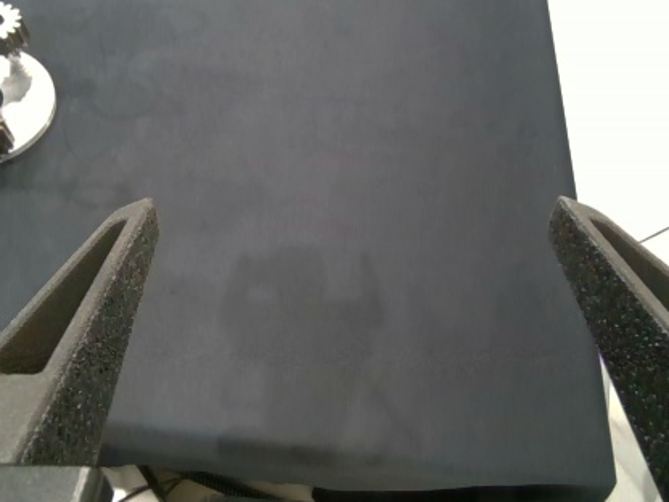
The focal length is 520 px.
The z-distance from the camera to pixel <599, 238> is 0.110 m.
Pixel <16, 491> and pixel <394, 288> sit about 0.404 m from each other.
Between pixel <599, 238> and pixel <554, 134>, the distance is 0.495 m.
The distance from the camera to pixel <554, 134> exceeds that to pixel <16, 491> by 0.499 m.
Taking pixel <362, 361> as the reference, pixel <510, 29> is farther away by 0.191 m.
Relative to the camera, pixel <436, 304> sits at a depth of 0.454 m.
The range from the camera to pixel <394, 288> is 0.453 m.
